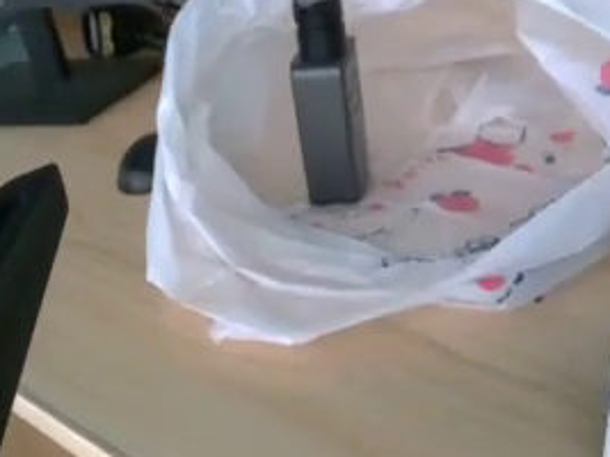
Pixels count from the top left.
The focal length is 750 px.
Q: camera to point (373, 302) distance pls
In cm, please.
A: Around 37.7 cm.
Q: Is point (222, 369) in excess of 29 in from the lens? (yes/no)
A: no
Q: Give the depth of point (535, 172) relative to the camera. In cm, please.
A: The camera is 51.7 cm from point (535, 172).
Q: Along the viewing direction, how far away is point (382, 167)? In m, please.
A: Around 0.549 m.
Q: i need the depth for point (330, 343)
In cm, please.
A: Roughly 38.4 cm.
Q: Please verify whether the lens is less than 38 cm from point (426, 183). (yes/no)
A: no
